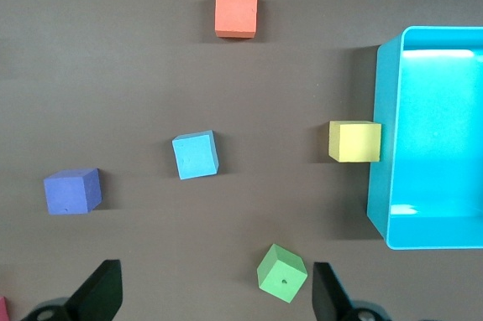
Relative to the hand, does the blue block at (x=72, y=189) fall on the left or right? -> Left
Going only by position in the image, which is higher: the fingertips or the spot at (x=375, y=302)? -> The fingertips
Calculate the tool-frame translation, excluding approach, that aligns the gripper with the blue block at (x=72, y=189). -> Left by 0.248 m, down by 0.039 m
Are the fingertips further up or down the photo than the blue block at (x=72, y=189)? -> Down
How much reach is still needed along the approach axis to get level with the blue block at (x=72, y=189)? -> 0.338 m
